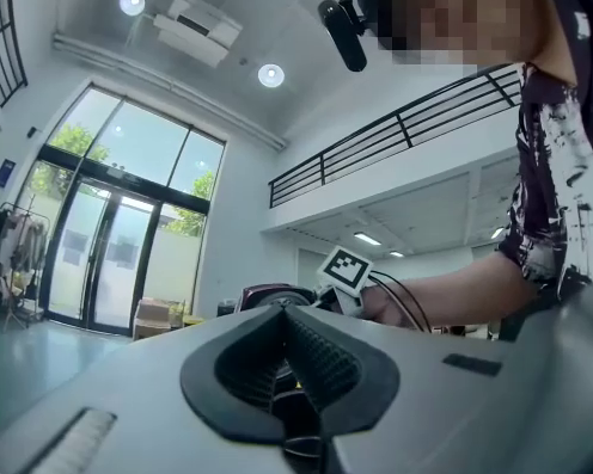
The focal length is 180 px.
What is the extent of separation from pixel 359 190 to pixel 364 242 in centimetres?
333.8

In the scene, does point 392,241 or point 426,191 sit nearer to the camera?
point 426,191

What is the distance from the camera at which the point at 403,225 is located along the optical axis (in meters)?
3.82

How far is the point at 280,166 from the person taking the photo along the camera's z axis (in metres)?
4.33

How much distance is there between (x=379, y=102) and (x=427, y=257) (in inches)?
201.45

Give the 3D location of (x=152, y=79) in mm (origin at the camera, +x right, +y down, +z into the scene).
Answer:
(-2832, -3110, 2128)

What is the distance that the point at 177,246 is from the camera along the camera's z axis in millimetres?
2904

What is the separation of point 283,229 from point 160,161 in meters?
3.15

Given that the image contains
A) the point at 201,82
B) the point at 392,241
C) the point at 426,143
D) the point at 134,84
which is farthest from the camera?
the point at 392,241

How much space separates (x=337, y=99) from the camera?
10.714 feet

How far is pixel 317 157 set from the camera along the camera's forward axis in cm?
331.1

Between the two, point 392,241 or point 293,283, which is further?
point 392,241

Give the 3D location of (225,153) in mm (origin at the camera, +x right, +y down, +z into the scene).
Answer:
(-1596, -1887, 3619)

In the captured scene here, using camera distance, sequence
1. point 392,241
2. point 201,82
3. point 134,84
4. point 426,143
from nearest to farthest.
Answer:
1. point 426,143
2. point 134,84
3. point 201,82
4. point 392,241

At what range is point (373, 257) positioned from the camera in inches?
267.79

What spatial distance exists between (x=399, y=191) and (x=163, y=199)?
12.520 ft

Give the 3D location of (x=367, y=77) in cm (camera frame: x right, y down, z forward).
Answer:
(153.3, -317.4, 275.0)

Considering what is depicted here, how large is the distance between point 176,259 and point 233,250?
110.3cm

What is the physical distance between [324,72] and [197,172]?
3.76 m

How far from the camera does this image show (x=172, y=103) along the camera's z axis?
2677 millimetres

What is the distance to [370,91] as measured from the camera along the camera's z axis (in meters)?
2.70

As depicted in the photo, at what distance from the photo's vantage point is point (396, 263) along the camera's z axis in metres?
6.19
